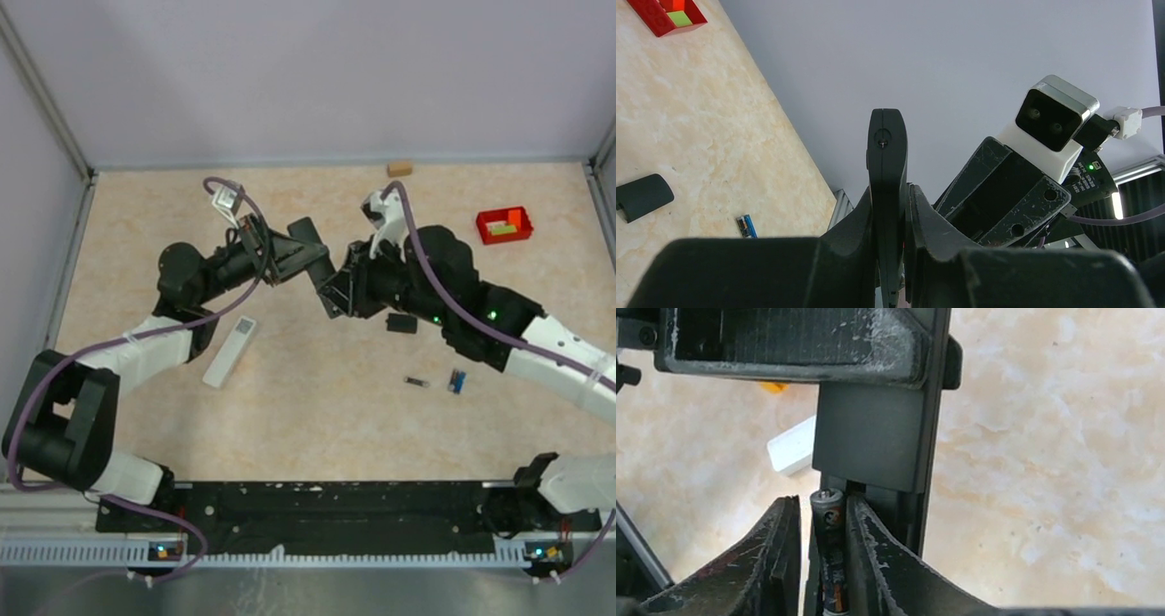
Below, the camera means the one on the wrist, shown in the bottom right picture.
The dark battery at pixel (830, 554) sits 15 mm from the gripper's fingertips.
